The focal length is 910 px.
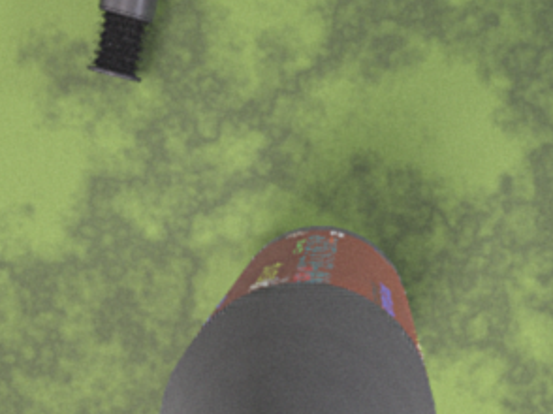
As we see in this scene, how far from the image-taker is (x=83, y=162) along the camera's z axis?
358mm

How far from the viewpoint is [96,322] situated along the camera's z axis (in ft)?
1.19

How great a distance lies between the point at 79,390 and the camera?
367 mm

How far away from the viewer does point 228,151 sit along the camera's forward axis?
353 millimetres

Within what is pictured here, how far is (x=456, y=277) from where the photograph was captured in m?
0.35

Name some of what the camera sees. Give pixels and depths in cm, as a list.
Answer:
- bottle (301, 399): 18.6 cm
